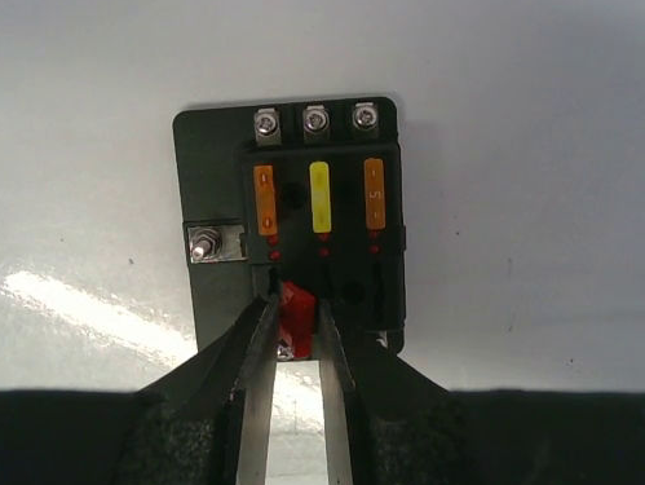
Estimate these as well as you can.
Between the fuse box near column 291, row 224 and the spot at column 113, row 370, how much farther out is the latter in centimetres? 3.2
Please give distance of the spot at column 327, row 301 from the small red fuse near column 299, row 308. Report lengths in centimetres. 0.9
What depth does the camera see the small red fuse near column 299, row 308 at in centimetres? 14.4
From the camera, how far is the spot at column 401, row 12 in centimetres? 15.7
